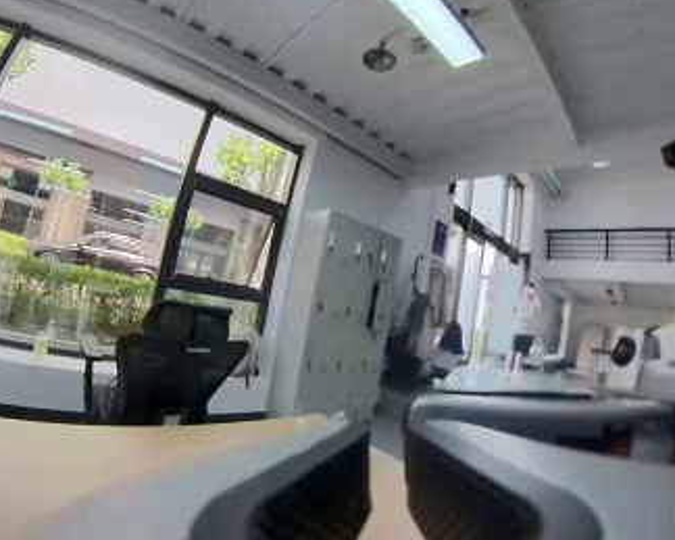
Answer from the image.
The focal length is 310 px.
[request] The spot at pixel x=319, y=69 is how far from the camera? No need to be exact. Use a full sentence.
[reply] The z-distance from the camera to the spot at pixel x=319, y=69 is 2.17 m.
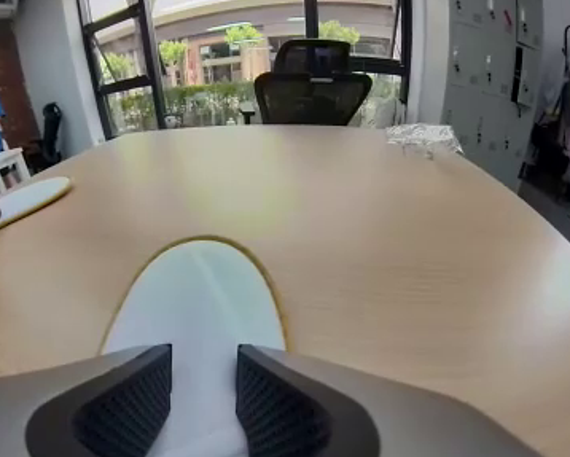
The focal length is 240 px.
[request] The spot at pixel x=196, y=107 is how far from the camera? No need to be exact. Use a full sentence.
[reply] The z-distance from the camera to the spot at pixel x=196, y=107 is 2.30 m.
